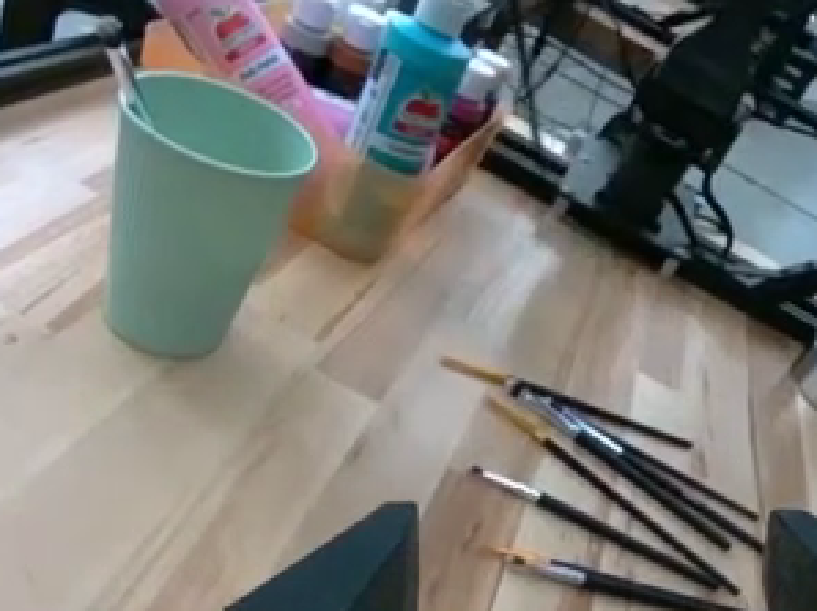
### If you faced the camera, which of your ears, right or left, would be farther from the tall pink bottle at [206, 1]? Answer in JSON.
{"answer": "left"}

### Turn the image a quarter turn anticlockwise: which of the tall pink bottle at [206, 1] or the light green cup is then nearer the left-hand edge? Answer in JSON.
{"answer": "the tall pink bottle"}

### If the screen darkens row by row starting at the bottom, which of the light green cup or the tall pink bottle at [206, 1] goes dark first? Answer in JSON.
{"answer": "the light green cup"}

